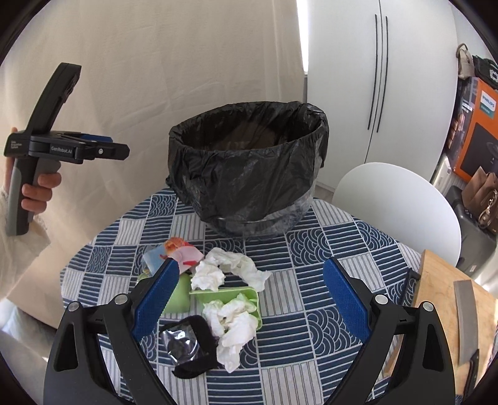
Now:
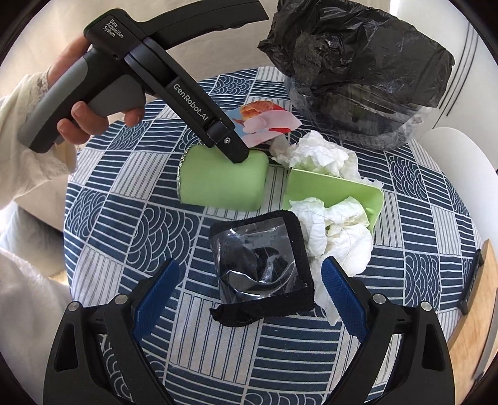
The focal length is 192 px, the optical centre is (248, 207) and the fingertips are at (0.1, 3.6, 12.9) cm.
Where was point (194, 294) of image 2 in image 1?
[163, 364]
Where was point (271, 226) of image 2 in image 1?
[185, 327]
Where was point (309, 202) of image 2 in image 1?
[211, 304]
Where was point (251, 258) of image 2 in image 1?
[178, 344]
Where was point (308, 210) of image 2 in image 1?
[209, 311]
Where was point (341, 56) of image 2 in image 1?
[209, 197]
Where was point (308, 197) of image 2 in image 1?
[211, 301]
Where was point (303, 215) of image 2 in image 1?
[208, 313]
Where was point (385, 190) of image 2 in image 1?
[282, 270]
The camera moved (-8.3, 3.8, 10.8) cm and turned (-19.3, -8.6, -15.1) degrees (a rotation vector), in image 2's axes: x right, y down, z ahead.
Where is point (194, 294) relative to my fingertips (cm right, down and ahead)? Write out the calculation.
Match in image 1: (163, 364)
Lens distortion: too large to triangulate
Depth by eye ≈ 15.0 cm
Right of the camera ≈ -4.6 cm
Down from the camera ≈ 7.6 cm
From the fingertips = (right, down, depth) − fingertips = (-4.6, 7.6, 15.0) − (0.1, 3.6, 12.9) = (-4.7, 4.0, 2.1) cm
Between the fingers? no
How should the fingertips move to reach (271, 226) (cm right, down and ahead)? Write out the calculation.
Match in image 1: (185, 327)
Lens distortion: too large to triangulate
Depth by eye ≈ 11.9 cm
Right of the camera = (x − centre x) × depth / focal length = (271 − 248) × 11.9 / 192 = 1.4 cm
Down from the camera = (y − centre y) × depth / focal length = (226 − 207) × 11.9 / 192 = 1.2 cm
From the fingertips = (right, down, depth) − fingertips = (1.4, 1.2, 11.9) − (0.1, 3.6, 12.9) = (1.3, -2.4, -1.0) cm
Between the fingers? no
